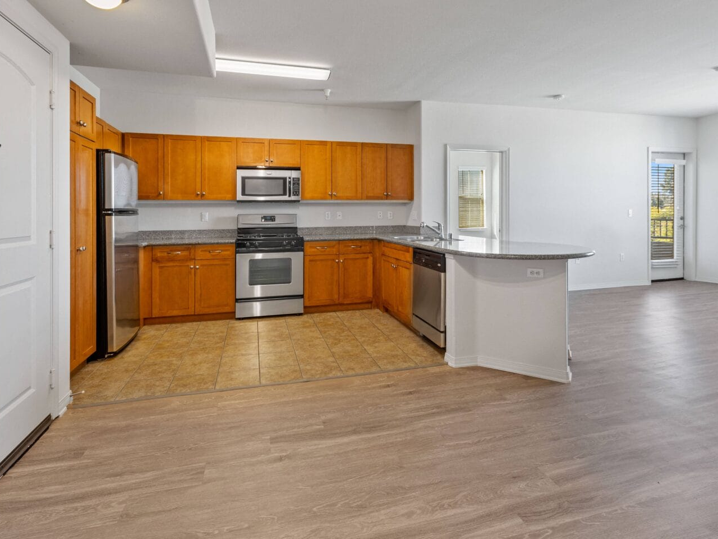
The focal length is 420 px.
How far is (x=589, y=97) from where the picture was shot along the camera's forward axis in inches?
210

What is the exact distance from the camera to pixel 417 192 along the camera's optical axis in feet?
17.9

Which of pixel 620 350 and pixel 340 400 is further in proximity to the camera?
pixel 620 350

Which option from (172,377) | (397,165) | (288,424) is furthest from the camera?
(397,165)

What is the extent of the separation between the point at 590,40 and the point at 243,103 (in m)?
3.78

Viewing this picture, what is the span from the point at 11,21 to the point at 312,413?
8.02 ft

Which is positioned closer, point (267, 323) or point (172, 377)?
point (172, 377)

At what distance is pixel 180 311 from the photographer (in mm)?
4724

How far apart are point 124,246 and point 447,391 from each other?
9.59 feet

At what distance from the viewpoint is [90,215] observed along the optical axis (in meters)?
3.22

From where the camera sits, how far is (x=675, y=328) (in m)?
4.14

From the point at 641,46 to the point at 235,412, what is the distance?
445 centimetres

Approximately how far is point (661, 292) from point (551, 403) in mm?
4622

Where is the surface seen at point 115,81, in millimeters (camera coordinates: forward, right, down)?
(4573, -2634, -2028)

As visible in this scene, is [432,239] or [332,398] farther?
[432,239]

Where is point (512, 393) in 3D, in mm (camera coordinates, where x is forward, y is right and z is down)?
(2697, 984, 794)

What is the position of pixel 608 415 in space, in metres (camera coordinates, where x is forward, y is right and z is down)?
(2.38, 1.40, 0.82)

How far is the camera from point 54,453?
203cm

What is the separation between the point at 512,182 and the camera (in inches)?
229

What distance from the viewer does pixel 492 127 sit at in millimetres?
5648

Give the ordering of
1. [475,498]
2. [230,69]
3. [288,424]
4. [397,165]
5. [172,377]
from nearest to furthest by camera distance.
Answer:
[475,498]
[288,424]
[172,377]
[230,69]
[397,165]

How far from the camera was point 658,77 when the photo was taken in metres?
4.59

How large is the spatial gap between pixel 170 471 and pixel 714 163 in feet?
27.2
